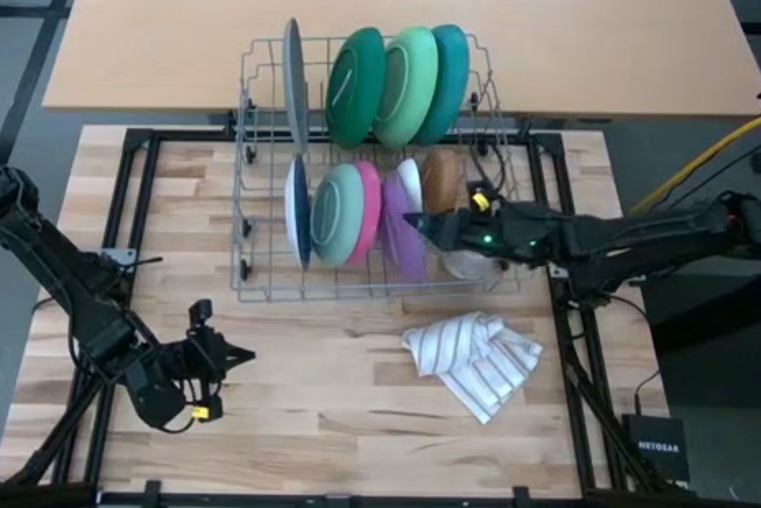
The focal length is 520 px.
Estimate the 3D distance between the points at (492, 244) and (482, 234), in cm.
2.0
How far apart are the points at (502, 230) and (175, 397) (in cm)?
51.3
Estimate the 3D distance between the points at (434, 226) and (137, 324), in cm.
45.3
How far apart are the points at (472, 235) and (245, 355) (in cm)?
41.0
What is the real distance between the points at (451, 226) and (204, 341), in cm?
38.5
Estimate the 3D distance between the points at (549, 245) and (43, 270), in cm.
68.1
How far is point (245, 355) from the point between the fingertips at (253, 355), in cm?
1.4
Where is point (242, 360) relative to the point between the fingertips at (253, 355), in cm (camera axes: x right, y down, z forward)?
-1.4, 0.1, -2.6
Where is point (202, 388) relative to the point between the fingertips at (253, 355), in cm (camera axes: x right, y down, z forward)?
-6.5, 3.1, -7.4
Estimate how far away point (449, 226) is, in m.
0.735
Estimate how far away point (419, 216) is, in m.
0.817
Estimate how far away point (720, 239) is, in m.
0.715
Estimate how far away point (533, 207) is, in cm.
70.7
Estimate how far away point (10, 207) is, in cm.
72.1
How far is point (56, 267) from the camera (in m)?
0.680
